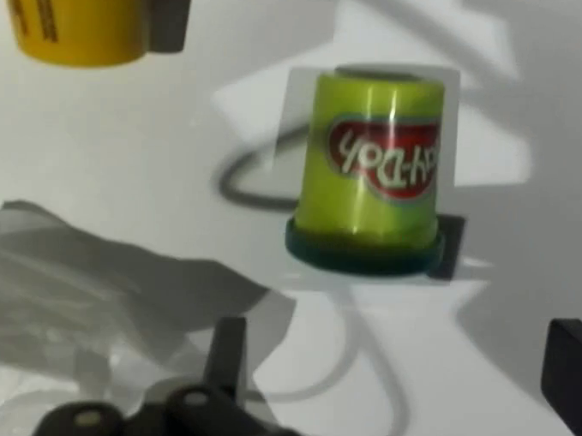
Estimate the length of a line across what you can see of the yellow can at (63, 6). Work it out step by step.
True span ≈ 3.6 cm
Edge pixels: (9, 6), (148, 6)
Span in the image = 148 - 9 = 139 px
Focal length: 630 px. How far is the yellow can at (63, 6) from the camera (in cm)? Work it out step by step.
Depth = focal length · true span / span in the image = 630 · 3.6 / 139 = 16.3 cm
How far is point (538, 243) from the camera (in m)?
0.228
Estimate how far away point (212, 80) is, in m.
0.207
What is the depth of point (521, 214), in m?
0.223
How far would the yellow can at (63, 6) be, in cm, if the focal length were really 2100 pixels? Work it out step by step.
Depth = focal length · true span / span in the image = 2100 · 3.6 / 139 = 54.4 cm
